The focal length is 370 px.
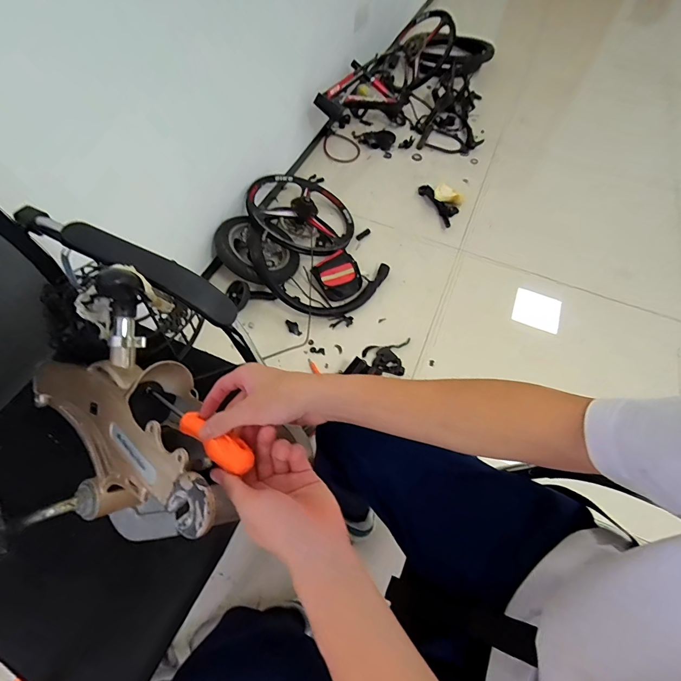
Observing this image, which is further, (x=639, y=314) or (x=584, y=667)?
(x=639, y=314)

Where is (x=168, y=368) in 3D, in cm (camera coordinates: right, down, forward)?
(-21.2, 3.5, 46.0)

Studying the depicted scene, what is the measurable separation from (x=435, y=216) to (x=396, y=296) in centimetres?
43.1

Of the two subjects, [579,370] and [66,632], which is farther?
[579,370]

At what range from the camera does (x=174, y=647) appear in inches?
32.24

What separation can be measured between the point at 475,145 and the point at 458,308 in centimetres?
79.7

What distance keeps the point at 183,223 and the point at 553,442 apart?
154.0cm

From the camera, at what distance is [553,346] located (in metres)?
1.547

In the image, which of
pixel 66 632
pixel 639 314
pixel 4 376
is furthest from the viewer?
pixel 639 314

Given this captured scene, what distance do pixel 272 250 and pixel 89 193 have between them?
2.180 ft

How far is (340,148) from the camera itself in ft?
5.579

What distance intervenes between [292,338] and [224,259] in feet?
1.107

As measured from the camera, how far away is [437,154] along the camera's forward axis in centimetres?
170.4

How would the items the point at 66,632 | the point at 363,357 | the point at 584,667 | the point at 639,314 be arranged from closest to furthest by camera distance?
the point at 584,667
the point at 66,632
the point at 363,357
the point at 639,314

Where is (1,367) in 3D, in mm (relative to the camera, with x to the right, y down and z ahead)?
(-616, 50, 676)

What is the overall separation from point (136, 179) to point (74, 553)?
1289mm

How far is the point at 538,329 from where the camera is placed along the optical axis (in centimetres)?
149.6

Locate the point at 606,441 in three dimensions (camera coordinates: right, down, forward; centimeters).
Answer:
(20.6, 7.8, 28.8)

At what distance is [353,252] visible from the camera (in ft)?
4.593

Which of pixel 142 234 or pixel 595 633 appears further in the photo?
pixel 142 234

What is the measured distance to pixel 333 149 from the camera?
1684 mm

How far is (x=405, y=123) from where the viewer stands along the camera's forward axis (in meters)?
1.814

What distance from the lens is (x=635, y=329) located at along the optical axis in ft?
4.489
